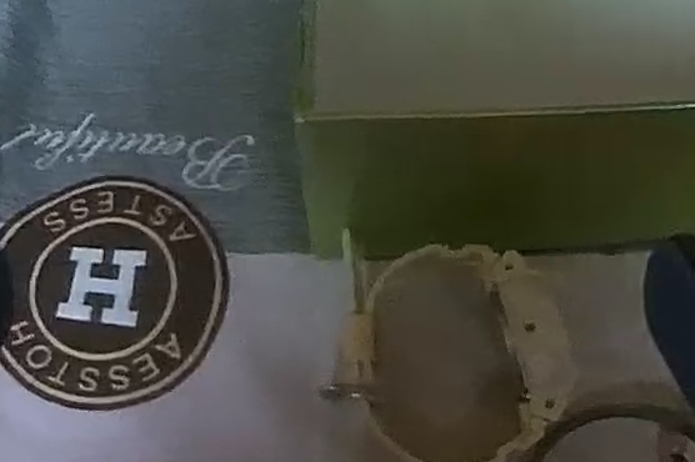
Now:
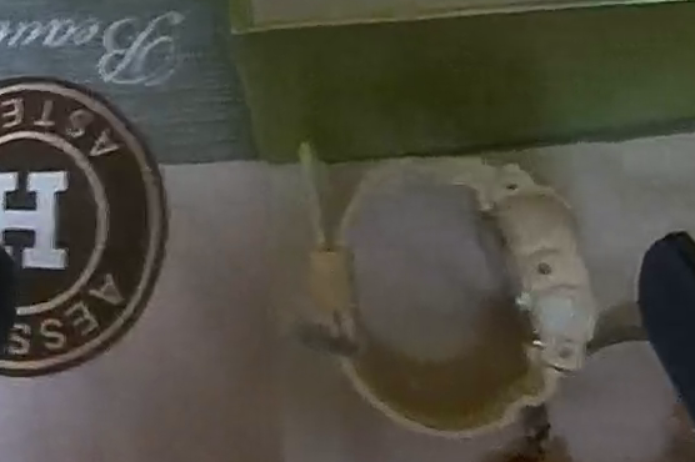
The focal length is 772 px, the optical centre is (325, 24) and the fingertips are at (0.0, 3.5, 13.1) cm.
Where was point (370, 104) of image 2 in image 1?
[405, 205]
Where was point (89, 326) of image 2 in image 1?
[151, 373]
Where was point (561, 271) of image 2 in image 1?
[546, 332]
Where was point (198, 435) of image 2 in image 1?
out of view
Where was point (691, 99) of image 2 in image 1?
[683, 218]
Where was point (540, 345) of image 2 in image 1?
[529, 398]
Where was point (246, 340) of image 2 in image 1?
[285, 394]
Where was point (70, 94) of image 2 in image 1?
[156, 192]
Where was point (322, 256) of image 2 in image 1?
[352, 318]
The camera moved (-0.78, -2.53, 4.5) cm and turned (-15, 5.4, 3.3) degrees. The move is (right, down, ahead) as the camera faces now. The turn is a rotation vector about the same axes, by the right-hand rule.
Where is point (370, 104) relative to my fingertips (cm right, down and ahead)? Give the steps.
Match in image 1: (405, 205)
Lens distortion: small
Without the rotation = (405, 205) rotated by (15, -5.4, -3.3) degrees = (335, -3)
Parallax in y = -3 − 104 = -107 px
Pixels from centre = -3 − 24 = -27 px
Depth = (focal length × move down − pixels from centre × move ahead) ÷ parallax = (772 × (-2.53) − (-27) × 4.5) ÷ (-107) = (-1953.16 − (-121.5)) ÷ (-107) = -1831.66 ÷ (-107) = 17.1 cm
Right of the camera = (x − centre x) × depth ÷ focal length = (370 − 325) × 17.1 ÷ 772 = 1.0 cm
Down from the camera = (y − centre y) × depth ÷ focal length = (104 − 24) × 17.1 ÷ 772 = 1.8 cm
From the fingertips = (right, down, depth) − fingertips = (1.0, 1.8, 17.1) − (0.0, 3.5, 13.1) = (1.0, -1.7, 4.0) cm
Between the fingers? no
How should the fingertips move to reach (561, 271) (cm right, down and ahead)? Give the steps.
Match in image 1: (546, 332)
Lens distortion: too large to triangulate
Depth by eye ≈ 15.0 cm
Right of the camera ≈ 4.9 cm
Down from the camera ≈ 5.2 cm
From the fingertips = (right, down, depth) − fingertips = (4.9, 5.2, 15.0) − (0.0, 3.5, 13.1) = (4.9, 1.7, 1.9) cm
Between the fingers? no
